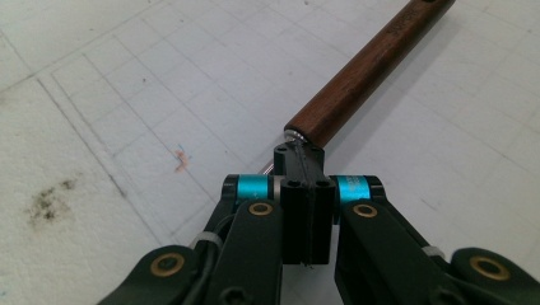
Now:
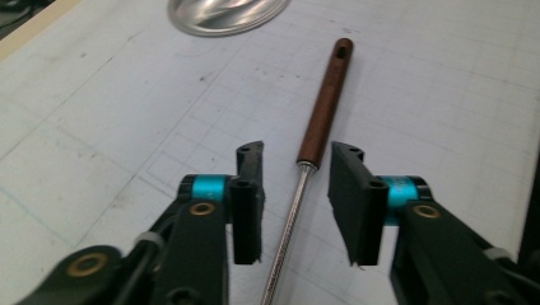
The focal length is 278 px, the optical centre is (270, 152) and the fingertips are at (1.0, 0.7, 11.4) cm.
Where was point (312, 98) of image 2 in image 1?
[317, 35]
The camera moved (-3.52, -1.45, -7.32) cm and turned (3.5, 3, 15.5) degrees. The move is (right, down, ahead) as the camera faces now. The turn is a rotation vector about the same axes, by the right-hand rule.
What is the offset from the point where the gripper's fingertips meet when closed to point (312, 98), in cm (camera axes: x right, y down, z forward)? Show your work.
In image 1: (317, 35)
Lens distortion: small
Without the rotation = (317, 35) rotated by (-3.5, -3, -15.5) degrees = (272, 49)
Shift in y = 49 - 98 = -49 px
Pixels from centre = 49 - 152 = -103 px
Depth = (focal length * move down - pixels from centre * move ahead) / shift = (278 * (-1.45) - (-103) * (-7.32)) / (-49) = (-403.1 - 753.96) / (-49) = -1157.06 / (-49) = 23.6 cm
Right of the camera = (x - centre x) * depth / focal length = (312 - 270) * 23.6 / 278 = 3.6 cm
Down from the camera = (y - centre y) * depth / focal length = (98 - 152) * 23.6 / 278 = -4.6 cm
Offset = (right, down, depth) - fingertips = (3.6, -4.6, 23.6) - (1.0, 0.7, 11.4) = (2.6, -5.3, 12.2) cm
Would closing now pinch that exact spot? no
